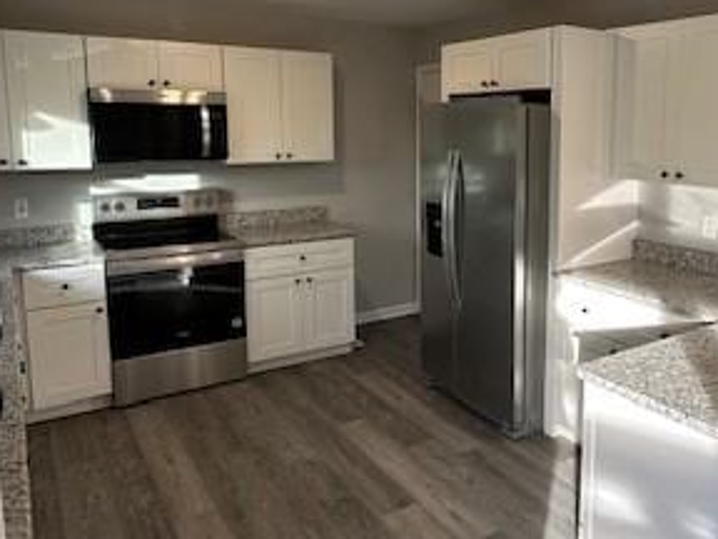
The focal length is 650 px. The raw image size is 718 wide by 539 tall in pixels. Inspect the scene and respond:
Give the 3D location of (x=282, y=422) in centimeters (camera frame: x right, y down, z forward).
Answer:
(-36, 79, 366)

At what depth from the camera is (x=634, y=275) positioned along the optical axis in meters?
3.00

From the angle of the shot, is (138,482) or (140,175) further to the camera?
(140,175)

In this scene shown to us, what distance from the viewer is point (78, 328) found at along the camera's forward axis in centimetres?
377

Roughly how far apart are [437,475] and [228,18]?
3.19 m

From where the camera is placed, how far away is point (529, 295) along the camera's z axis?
3.21 meters

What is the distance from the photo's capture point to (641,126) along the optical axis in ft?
9.52

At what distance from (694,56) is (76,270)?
3264 mm

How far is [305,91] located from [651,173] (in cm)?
241

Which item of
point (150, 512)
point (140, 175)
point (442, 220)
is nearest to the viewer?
point (150, 512)

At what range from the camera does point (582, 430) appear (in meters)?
1.92

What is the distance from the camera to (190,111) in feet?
13.2

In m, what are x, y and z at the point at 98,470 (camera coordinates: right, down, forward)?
(-1.14, 0.89, 3.33)

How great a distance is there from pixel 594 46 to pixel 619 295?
1.24 meters

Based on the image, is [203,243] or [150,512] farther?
[203,243]

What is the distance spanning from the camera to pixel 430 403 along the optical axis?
3.78 meters

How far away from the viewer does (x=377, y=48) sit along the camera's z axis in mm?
4917

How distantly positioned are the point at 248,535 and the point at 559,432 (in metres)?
1.55

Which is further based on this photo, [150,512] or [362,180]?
[362,180]

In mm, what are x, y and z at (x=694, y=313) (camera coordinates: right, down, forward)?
(1361, 174, 2446)

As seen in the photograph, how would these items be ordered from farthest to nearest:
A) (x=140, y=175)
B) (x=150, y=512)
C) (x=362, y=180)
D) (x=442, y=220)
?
1. (x=362, y=180)
2. (x=140, y=175)
3. (x=442, y=220)
4. (x=150, y=512)

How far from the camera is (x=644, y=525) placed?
1.77m

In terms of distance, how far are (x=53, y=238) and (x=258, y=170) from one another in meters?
1.27
